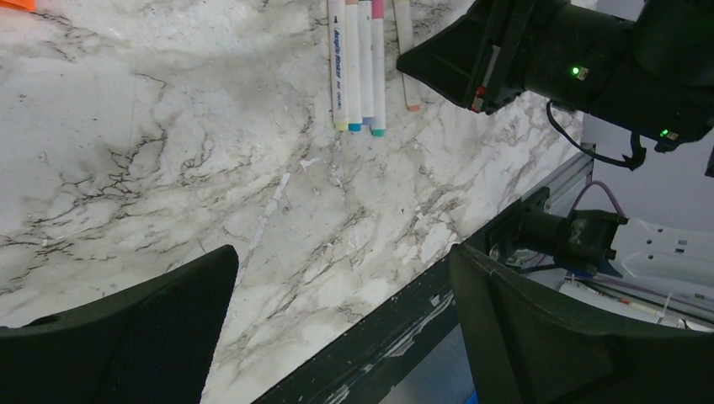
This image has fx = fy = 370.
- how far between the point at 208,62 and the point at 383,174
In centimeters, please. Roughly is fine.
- 18 cm
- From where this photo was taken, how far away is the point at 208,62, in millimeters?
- 216 mm
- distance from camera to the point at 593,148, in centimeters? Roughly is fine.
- 74 cm
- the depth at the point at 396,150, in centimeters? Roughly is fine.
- 35 cm
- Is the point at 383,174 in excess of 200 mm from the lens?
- yes
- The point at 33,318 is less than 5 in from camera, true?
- no
